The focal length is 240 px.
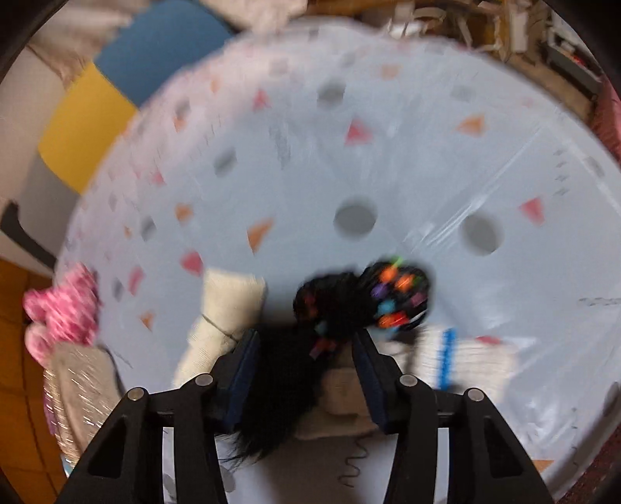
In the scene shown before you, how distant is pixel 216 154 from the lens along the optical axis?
24.2 centimetres

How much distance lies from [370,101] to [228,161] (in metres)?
0.16

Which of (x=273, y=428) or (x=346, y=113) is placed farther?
(x=346, y=113)

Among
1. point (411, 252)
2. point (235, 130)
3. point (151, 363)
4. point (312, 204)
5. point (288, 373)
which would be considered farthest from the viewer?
point (235, 130)

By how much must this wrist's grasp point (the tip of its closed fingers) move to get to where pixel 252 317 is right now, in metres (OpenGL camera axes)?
(-0.038, 0.004, -0.031)

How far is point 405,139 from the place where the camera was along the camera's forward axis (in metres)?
0.17

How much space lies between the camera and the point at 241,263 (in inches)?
7.51

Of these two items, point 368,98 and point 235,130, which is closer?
point 368,98

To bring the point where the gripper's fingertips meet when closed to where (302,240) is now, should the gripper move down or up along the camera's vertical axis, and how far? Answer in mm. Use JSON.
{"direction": "up", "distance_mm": 59}

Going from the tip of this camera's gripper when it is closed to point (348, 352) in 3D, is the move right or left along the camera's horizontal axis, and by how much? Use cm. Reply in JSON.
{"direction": "right", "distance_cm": 2.3}

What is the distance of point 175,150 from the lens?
0.27m

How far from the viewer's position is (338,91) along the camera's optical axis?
0.612 feet

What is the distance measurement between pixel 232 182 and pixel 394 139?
158mm

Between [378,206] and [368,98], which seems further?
[368,98]

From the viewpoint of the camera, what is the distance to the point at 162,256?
23.2 centimetres

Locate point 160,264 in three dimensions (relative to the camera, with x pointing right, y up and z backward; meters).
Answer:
(-0.160, 0.007, -0.230)

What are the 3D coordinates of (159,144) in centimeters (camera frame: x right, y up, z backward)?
(-23.2, 20.2, -28.9)

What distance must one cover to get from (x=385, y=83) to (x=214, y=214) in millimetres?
231

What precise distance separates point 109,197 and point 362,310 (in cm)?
56.8

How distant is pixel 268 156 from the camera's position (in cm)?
21.3

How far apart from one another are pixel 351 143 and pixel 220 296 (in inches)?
6.41

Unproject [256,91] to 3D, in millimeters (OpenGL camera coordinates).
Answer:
(-58, 216, -223)

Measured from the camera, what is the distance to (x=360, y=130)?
18.1 cm

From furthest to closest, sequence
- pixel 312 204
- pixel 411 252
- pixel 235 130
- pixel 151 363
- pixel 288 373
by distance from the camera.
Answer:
pixel 235 130 → pixel 151 363 → pixel 312 204 → pixel 411 252 → pixel 288 373

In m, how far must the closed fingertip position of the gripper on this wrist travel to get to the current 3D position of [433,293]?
0.08

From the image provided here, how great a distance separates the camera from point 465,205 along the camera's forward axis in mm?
136

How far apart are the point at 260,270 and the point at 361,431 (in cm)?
13.4
